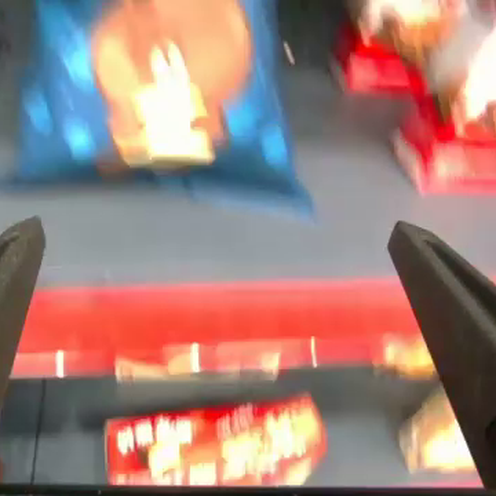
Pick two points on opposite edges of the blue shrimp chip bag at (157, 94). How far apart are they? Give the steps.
Physical size ≈ 15.1 cm
Opposite edges: (25, 83), (281, 105)
Apparent size = √((281 − 25)² + (105 − 83)²) = 257 px
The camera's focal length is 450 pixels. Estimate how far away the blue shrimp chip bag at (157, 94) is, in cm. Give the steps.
Depth = focal length × physical size / apparent size = 450 × 15.1 / 257 = 26.4 cm
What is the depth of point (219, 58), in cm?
23.8
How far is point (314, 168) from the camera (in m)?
0.343
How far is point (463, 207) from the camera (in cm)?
32.3
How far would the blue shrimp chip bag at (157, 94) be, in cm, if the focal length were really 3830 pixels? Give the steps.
Depth = focal length × physical size / apparent size = 3830 × 15.1 / 257 = 225.0 cm
